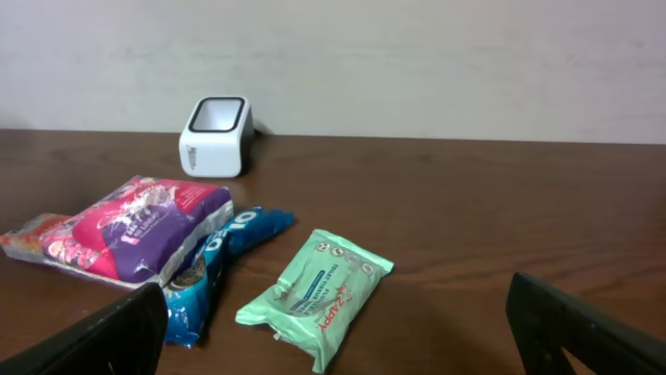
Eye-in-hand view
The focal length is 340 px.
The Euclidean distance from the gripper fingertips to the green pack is 17.2 cm.
